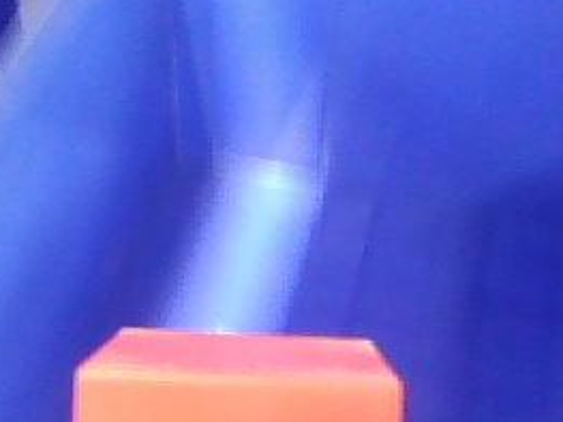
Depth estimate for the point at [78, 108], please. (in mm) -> 449
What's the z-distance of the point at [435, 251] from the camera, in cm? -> 57.7
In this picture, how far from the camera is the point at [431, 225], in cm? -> 59.2
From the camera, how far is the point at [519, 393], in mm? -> 510
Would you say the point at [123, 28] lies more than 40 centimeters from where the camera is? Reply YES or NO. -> YES
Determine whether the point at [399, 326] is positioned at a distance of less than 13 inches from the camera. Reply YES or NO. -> NO
